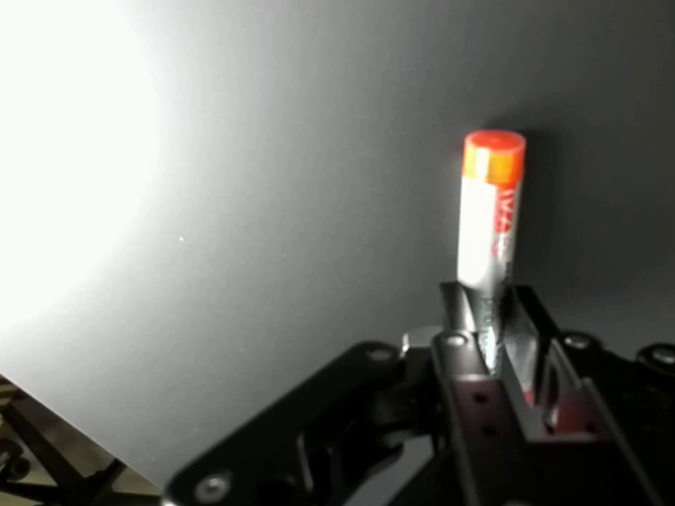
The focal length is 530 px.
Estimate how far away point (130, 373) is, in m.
0.218
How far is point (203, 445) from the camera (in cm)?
24.5
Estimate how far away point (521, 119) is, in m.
0.157
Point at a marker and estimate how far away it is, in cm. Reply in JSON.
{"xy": [495, 146], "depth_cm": 14.4}
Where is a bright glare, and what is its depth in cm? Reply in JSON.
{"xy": [43, 96], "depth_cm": 15.4}
